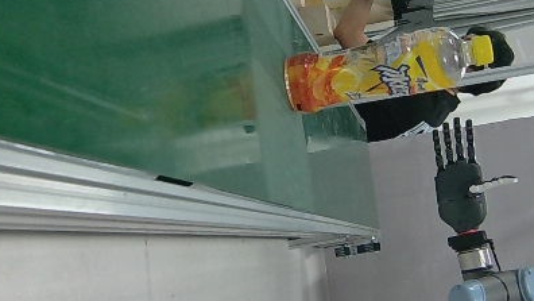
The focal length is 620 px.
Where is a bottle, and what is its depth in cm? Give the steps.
Location: (422, 61)
Endpoints: (385, 42), (393, 94)
Size in the image = sqrt((393 - 385)^2 + (94 - 42)^2) = 53 px
Real size: about 5.9 cm
Depth = focal length * real size / size in the image = 620 * 5.9 / 53 = 69.0 cm
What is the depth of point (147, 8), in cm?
31.7
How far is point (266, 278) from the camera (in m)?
1.193
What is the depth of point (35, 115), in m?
0.208
